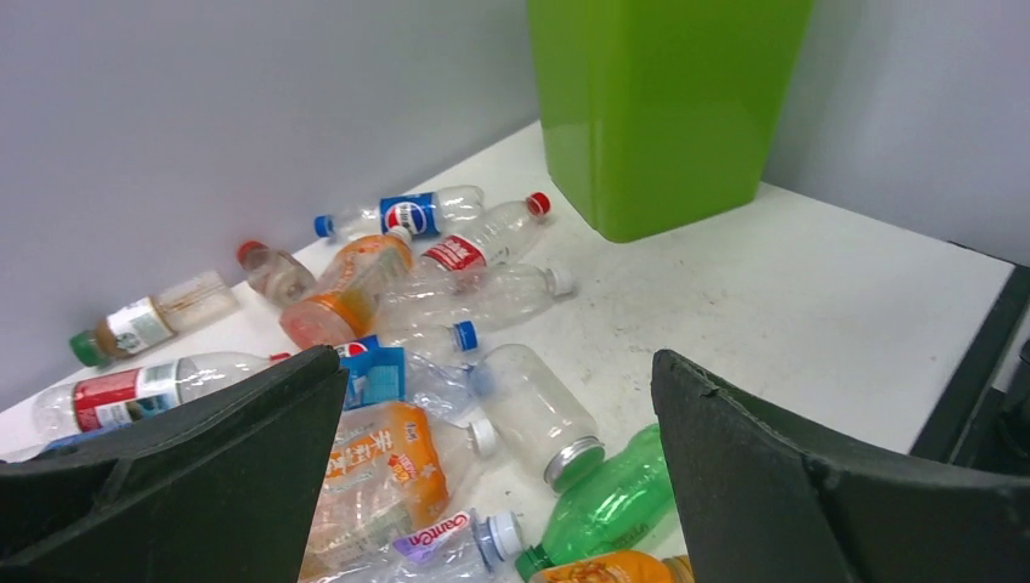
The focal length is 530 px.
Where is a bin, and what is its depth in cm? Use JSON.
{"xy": [662, 109], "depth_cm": 55.6}
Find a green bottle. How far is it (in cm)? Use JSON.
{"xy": [612, 499], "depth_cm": 38.4}
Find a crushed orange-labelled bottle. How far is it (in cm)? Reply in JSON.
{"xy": [378, 468], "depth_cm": 40.4}
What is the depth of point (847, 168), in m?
0.709
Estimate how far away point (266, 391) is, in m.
0.105
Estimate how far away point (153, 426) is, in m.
0.087
